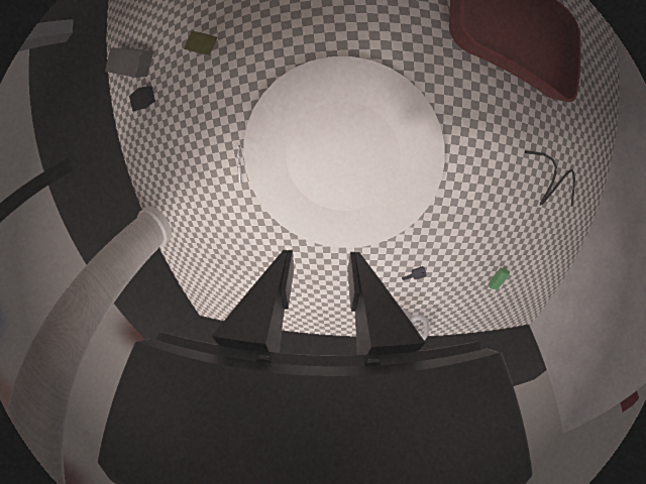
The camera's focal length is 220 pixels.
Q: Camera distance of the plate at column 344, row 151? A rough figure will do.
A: 26 centimetres
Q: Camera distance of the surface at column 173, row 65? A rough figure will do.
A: 20 centimetres
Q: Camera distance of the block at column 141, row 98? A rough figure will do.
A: 20 centimetres
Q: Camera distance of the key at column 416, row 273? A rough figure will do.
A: 35 centimetres
